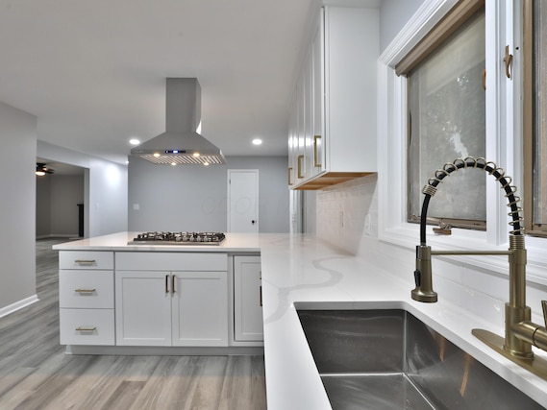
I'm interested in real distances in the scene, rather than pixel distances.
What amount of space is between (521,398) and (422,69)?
1.29 metres

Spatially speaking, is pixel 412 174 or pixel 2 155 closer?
pixel 412 174

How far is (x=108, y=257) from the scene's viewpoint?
7.62 ft

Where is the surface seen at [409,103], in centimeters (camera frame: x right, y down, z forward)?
(66, -50, 153)

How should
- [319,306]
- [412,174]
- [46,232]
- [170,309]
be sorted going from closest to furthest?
1. [319,306]
2. [412,174]
3. [170,309]
4. [46,232]

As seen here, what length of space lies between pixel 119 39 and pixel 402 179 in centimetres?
199

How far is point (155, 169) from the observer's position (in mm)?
6809

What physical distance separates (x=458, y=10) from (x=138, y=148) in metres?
2.36

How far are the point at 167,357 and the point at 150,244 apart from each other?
0.88 metres

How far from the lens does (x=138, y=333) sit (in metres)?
2.32

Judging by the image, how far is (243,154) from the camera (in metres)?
6.76

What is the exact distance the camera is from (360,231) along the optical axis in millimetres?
1908

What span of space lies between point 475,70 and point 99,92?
3.12 meters

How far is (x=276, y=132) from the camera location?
472 centimetres

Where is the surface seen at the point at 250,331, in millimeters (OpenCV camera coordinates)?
(-181, 983, 2373)

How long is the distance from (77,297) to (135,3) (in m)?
2.08

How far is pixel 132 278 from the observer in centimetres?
233

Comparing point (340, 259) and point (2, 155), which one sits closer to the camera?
point (340, 259)

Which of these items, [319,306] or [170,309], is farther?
[170,309]

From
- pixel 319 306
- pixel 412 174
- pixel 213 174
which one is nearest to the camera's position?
pixel 319 306

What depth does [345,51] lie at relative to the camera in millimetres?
1605

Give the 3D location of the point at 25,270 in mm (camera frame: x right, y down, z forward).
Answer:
(-2908, 766, 3486)

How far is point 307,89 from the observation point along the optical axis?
81.0 inches
